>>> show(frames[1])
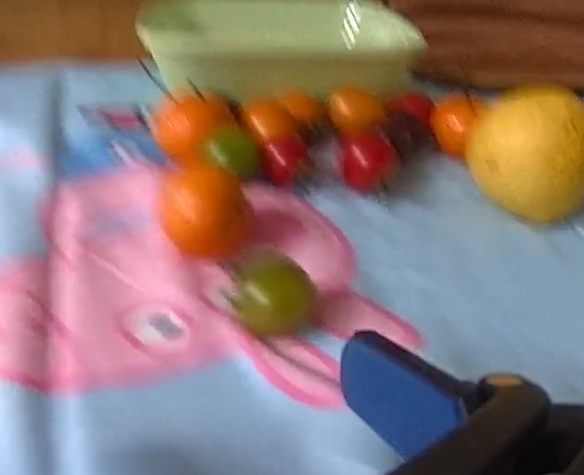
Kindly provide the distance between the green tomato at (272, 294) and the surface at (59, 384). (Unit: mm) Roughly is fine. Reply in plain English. Approximately 73 mm.
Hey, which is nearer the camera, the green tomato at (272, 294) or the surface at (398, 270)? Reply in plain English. The green tomato at (272, 294) is nearer the lens.
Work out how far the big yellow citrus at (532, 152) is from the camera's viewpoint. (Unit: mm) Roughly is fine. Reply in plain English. The big yellow citrus at (532, 152) sits about 283 mm away.
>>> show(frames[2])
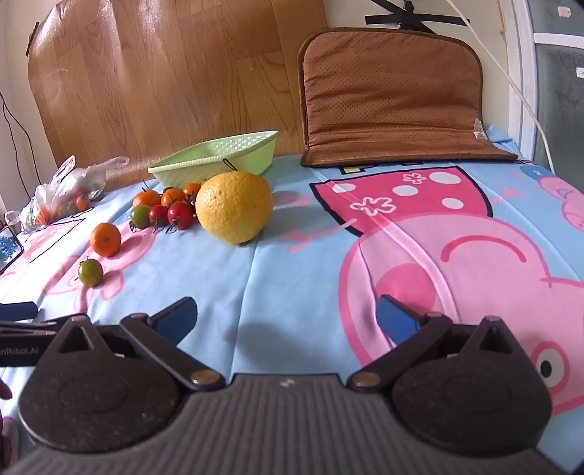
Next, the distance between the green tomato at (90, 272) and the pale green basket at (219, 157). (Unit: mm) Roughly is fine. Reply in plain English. 199 mm
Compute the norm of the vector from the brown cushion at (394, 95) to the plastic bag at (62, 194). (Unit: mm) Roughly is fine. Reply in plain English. Roughly 693 mm in a straight line.
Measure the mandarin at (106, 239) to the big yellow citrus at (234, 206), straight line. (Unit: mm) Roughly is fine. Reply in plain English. Approximately 161 mm.
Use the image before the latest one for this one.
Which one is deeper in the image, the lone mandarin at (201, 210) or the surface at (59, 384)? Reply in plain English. the lone mandarin at (201, 210)
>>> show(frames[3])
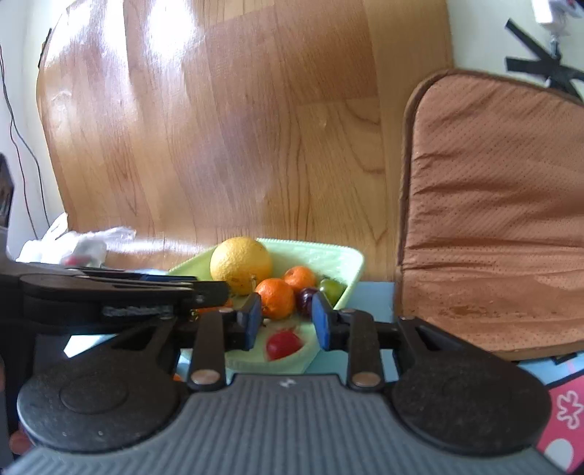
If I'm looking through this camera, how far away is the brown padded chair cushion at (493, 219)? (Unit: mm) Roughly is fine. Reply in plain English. Roughly 242 mm from the viewpoint.
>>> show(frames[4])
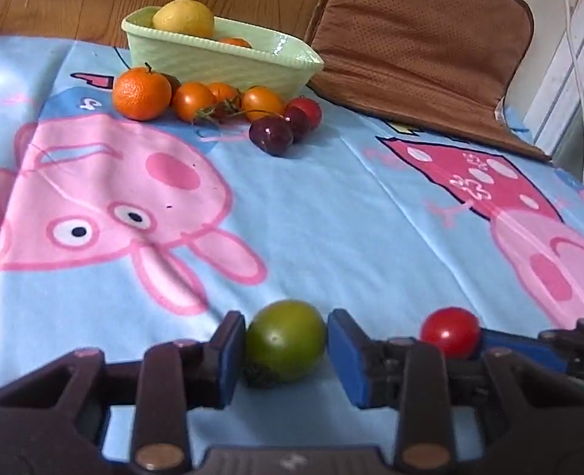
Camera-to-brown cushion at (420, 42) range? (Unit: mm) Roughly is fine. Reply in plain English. Estimated at 575 mm.
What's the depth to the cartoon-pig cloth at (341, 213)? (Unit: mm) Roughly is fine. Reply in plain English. Somewhere near 272 mm.
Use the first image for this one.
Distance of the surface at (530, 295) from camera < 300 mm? Yes
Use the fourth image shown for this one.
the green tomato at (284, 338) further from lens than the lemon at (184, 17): No
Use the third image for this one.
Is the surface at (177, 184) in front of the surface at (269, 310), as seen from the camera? No
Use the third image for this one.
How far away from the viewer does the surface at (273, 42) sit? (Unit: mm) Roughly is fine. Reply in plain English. Close to 234 mm.
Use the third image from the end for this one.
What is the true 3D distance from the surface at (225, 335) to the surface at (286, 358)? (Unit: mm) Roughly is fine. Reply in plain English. It comes to 42 mm.
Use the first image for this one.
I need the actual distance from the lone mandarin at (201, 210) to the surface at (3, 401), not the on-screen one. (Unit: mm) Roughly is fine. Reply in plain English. About 103 mm, straight-line.
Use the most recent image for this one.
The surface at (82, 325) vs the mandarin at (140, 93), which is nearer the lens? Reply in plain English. The surface at (82, 325) is nearer the lens.
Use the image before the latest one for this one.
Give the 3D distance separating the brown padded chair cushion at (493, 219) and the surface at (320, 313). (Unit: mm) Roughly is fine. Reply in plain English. My estimate is 261 mm.
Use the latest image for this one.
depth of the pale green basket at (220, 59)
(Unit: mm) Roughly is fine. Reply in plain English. It's roughly 326 mm from the lens.
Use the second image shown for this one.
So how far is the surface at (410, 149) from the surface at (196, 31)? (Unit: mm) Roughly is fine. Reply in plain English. Estimated: 434 mm.
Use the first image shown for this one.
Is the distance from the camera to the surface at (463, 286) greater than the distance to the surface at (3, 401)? Yes
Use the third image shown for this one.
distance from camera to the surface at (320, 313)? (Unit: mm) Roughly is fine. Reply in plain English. 110 mm or so.
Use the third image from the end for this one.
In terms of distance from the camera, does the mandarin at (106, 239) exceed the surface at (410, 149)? No
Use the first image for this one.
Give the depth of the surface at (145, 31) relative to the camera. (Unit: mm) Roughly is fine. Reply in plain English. It's roughly 362 mm from the lens.
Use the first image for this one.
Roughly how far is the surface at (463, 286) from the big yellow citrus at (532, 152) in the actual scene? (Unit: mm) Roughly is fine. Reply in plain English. 72 mm
